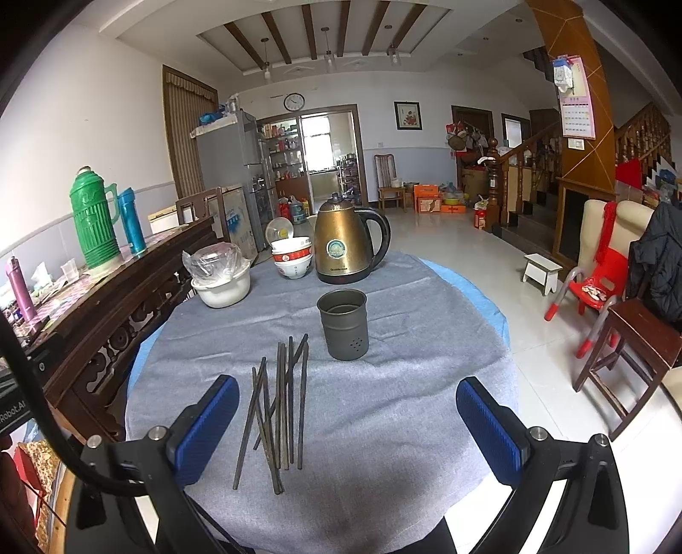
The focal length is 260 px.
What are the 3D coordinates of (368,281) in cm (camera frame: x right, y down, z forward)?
(6.3, -5.2, 70.5)

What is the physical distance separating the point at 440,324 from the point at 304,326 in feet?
0.919

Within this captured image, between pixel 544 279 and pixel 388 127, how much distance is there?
385.1cm

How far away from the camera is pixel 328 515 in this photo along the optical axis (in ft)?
0.715

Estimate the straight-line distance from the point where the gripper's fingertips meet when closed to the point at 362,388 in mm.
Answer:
276

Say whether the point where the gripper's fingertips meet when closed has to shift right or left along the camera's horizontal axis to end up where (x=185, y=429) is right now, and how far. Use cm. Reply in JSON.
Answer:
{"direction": "left", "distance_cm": 5.7}

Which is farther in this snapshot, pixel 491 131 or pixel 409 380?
pixel 491 131

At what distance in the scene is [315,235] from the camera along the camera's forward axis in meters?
0.694

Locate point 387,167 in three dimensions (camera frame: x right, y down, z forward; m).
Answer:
(0.751, -2.362, 4.186)

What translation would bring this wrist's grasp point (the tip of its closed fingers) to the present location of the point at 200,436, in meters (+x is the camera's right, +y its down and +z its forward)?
(-0.054, 0.013, -0.054)

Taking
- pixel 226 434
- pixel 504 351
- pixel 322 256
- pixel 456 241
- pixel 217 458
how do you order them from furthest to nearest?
pixel 456 241 > pixel 322 256 > pixel 504 351 > pixel 226 434 > pixel 217 458

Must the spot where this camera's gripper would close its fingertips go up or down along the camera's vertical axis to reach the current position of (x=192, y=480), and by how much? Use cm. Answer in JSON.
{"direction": "down", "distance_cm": 2.6}

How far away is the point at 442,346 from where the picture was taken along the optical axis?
0.442m

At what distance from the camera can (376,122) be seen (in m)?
3.855

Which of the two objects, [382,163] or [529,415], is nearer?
[529,415]

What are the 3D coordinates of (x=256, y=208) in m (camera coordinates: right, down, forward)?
(-1.038, -1.083, 2.823)

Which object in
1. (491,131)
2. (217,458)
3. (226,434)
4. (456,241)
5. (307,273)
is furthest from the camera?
(491,131)

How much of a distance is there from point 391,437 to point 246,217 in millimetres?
2718

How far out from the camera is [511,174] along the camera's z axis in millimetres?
2413

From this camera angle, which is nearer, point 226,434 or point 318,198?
point 226,434

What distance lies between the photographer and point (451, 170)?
14.038ft

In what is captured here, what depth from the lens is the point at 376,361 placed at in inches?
16.99

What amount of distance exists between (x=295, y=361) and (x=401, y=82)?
514.4 cm

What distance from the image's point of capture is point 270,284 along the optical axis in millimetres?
758

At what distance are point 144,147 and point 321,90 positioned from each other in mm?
3368

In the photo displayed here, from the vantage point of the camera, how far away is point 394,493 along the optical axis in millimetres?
234

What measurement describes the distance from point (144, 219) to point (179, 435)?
7.756 ft
